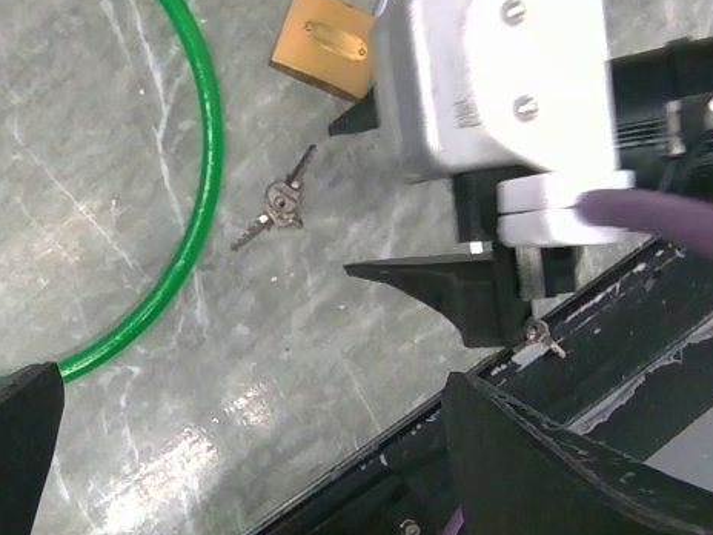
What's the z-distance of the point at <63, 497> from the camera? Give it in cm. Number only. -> 34.9
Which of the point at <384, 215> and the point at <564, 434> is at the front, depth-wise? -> point at <564, 434>
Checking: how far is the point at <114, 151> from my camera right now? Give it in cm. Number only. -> 35.1
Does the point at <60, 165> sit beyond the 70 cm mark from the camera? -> No.
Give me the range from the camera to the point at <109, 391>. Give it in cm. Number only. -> 35.5
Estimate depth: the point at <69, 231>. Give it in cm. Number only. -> 34.6
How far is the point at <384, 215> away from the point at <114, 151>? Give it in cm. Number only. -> 16.0
